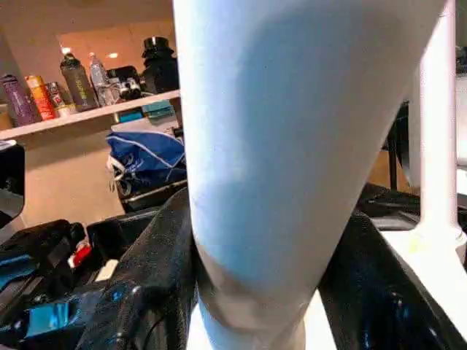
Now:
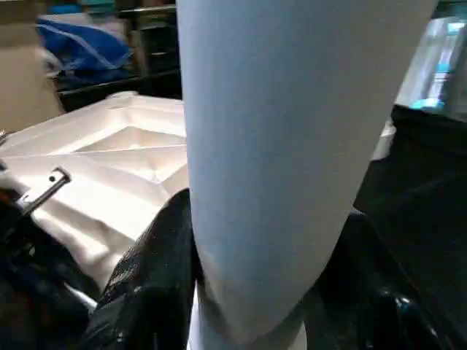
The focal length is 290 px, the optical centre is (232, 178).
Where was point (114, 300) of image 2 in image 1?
on the gripper
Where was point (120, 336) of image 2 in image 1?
on the gripper
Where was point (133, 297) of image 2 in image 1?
on the gripper
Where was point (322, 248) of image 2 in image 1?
on the gripper
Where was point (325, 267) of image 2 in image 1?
on the gripper
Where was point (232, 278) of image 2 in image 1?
moved
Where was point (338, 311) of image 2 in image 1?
on the gripper
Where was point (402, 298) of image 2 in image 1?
on the gripper
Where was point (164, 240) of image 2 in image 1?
on the gripper
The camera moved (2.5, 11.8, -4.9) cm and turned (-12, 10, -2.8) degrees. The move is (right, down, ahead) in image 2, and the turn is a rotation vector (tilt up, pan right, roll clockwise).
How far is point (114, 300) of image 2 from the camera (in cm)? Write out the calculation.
In image 1: it moves with the camera, so can't triangulate
Depth by eye: about 5.6 cm
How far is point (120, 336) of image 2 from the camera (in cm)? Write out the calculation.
In image 1: it moves with the camera, so can't triangulate
Depth by eye: about 5.0 cm
